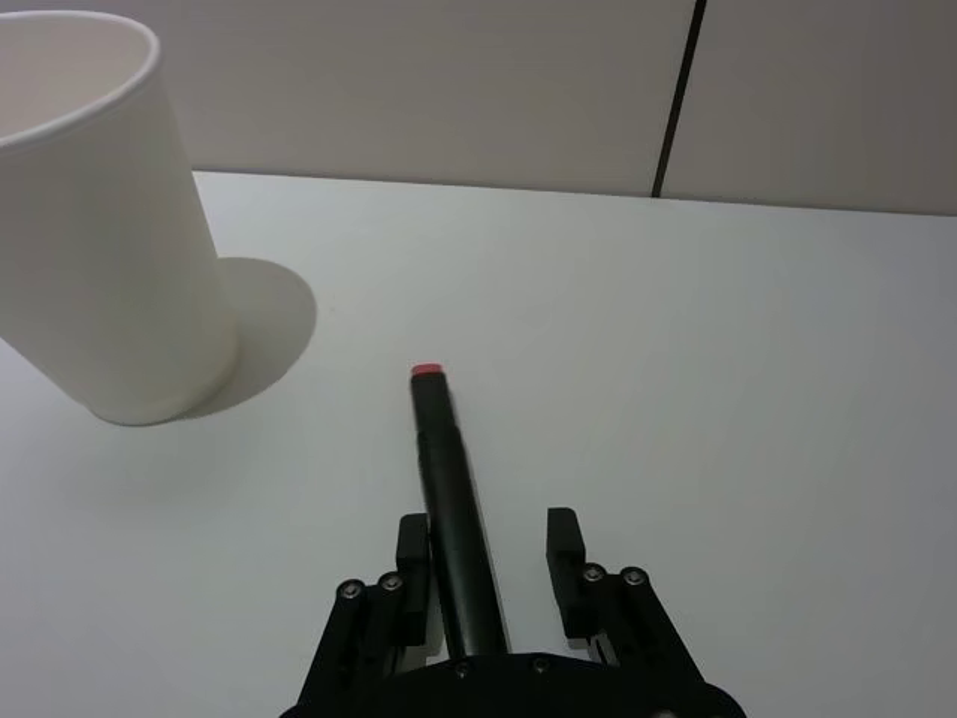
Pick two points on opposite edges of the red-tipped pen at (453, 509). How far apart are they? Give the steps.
Actual size ≈ 1.4 cm
Edge pixels: (428, 514), (477, 506)
Apparent size = √((477 − 428)² + (514 − 506)²) = 50 px
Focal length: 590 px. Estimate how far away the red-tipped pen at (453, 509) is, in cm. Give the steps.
Distance from the camera = focal length × actual size ÷ apparent size = 590 × 1.4 ÷ 50 = 16.5 cm
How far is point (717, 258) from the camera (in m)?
0.276
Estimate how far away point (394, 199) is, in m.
0.316
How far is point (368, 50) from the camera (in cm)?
27.6
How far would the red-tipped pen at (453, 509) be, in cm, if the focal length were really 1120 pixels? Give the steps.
Distance from the camera = focal length × actual size ÷ apparent size = 1120 × 1.4 ÷ 50 = 31.4 cm
